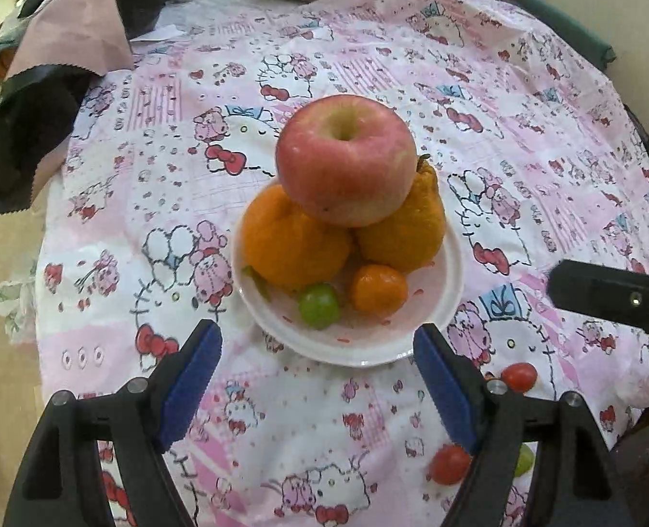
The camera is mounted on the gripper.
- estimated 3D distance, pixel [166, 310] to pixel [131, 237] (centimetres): 8.7
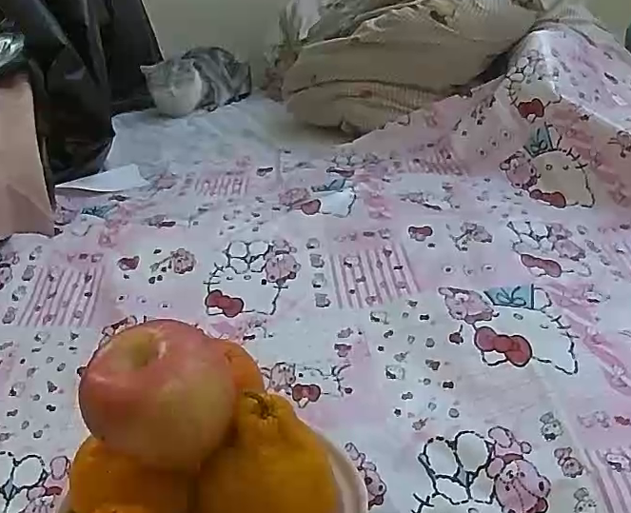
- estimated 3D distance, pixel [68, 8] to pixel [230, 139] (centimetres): 42.3
